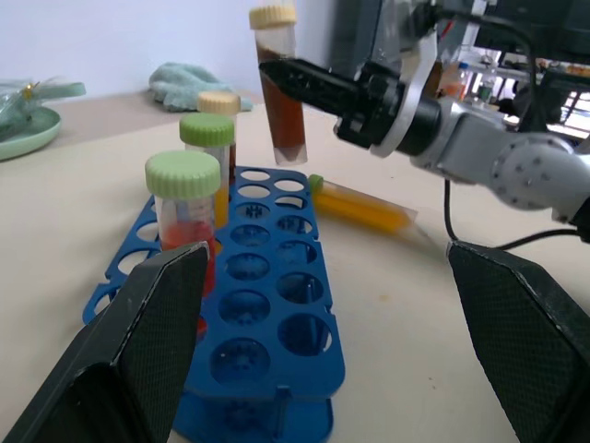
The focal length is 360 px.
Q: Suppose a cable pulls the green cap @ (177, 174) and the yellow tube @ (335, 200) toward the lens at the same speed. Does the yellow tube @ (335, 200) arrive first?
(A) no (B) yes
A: A
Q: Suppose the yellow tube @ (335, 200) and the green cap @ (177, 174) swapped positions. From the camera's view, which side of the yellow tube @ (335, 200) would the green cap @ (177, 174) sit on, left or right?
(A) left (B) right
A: B
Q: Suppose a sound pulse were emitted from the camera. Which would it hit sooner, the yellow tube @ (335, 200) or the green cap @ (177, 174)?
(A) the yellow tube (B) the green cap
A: B
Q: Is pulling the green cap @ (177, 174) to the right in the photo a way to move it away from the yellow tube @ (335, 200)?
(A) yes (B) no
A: B
